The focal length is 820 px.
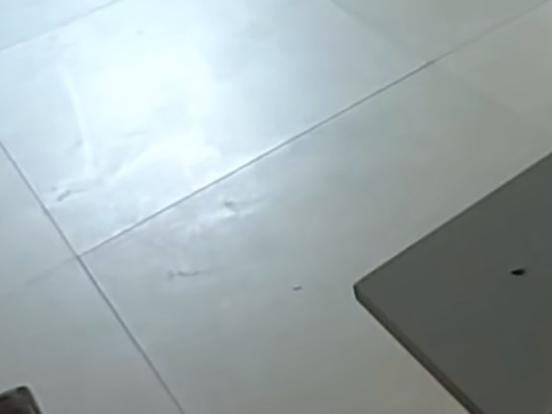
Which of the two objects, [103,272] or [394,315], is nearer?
[394,315]

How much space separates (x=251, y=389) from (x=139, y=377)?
6.70 inches

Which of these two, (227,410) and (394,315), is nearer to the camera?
(394,315)

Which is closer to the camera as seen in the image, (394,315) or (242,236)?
(394,315)

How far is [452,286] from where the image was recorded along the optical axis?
1.854 feet

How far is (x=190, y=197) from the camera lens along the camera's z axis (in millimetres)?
1592

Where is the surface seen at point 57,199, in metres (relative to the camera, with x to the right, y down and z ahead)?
(-0.413, -0.017, 1.653)

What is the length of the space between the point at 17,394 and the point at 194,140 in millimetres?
1128

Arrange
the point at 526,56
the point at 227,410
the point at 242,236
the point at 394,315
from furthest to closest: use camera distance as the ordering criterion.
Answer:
the point at 526,56 > the point at 242,236 > the point at 227,410 > the point at 394,315

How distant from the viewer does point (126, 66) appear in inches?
77.45

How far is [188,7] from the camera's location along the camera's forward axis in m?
2.09

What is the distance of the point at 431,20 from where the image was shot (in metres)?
1.96

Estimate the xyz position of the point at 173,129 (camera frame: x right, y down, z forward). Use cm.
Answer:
(-21.2, -16.5, 177.4)

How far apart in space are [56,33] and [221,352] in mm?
1231

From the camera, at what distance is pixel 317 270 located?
1371 millimetres

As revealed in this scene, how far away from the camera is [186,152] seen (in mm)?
1717

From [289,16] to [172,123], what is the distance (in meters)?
0.42

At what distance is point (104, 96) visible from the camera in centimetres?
188.7

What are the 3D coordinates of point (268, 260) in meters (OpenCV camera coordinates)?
(-0.010, 0.089, 1.416)

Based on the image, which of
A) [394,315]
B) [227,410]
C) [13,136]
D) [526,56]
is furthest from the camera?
[13,136]

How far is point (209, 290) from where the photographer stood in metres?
1.40

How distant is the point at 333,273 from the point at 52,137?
75.9 cm

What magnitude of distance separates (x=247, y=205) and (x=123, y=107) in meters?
0.48
